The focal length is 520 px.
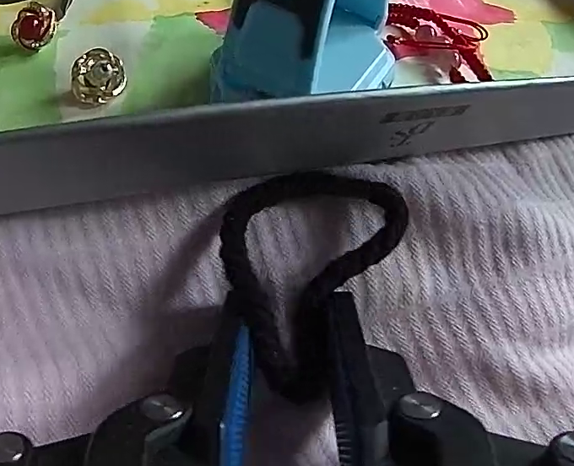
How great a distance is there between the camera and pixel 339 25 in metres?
0.134

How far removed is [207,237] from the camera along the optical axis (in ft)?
0.387

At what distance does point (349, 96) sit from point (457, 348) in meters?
0.064

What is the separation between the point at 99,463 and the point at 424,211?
9.5 cm

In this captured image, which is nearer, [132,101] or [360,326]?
[360,326]

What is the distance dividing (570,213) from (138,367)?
12.7 cm

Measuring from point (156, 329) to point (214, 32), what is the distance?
9.5 centimetres

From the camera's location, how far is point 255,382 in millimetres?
106

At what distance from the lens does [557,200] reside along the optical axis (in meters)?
0.144

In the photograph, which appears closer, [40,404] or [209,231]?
[40,404]

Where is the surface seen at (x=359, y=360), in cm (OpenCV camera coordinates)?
(1.3, 2.4, 9.6)

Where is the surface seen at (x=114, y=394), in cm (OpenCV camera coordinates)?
(-3.6, 3.5, 10.2)

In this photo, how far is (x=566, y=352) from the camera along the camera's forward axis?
0.122 m

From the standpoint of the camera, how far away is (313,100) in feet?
0.321

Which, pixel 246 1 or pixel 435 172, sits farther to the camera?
pixel 435 172

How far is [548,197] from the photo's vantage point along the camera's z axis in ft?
0.472

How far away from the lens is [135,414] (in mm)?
79
